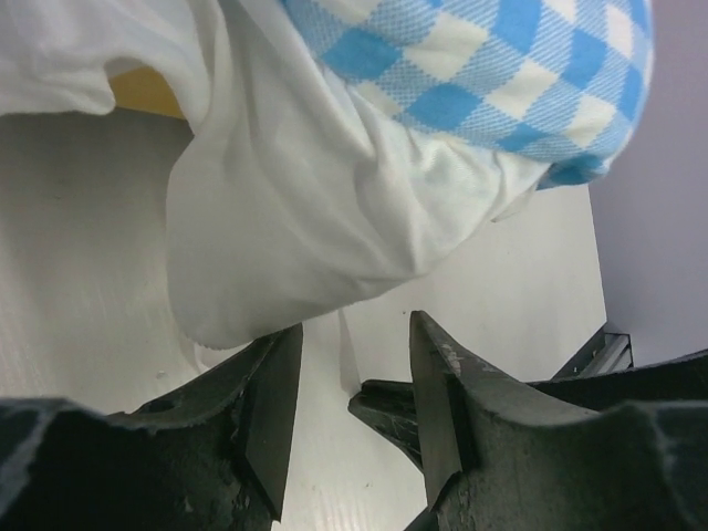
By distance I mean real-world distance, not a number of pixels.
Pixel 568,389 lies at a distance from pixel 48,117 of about 8.2 inches.
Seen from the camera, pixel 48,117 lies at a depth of 6.0 inches.
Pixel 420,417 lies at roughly 4.8 inches from the camera.
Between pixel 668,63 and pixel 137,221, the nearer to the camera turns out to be pixel 137,221.
